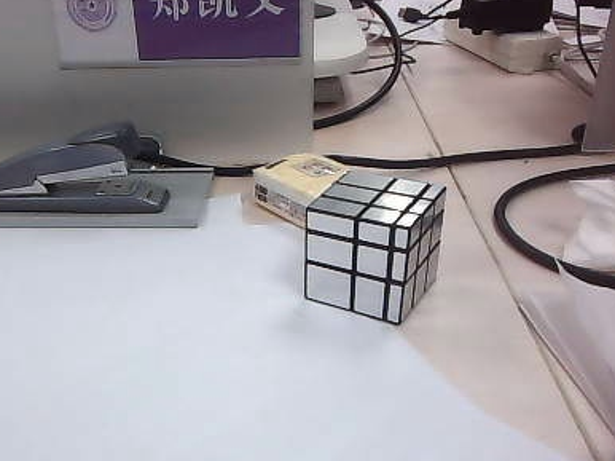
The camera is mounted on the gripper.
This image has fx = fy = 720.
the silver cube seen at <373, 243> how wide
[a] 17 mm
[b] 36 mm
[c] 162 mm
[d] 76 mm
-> d
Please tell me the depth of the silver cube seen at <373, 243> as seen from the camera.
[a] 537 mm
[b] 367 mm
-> b
